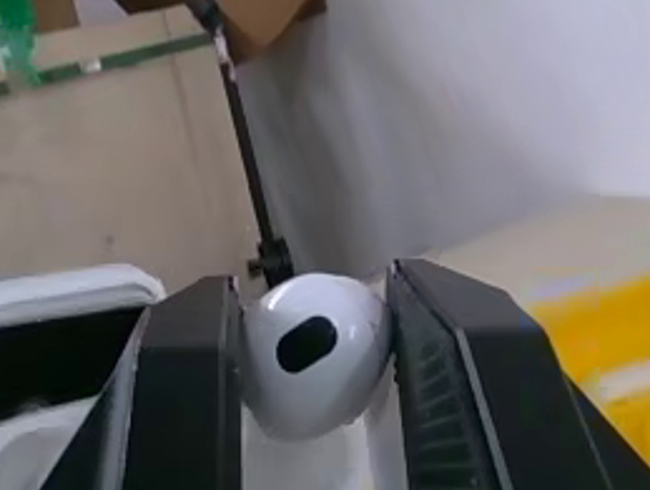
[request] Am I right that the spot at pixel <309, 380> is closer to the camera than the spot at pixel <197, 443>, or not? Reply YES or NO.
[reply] NO.
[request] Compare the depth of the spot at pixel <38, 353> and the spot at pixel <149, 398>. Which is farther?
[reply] The spot at pixel <38, 353>.
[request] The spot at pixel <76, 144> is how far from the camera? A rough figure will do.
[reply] ~1078 millimeters.
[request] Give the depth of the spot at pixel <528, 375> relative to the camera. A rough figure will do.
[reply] ~74 millimeters.
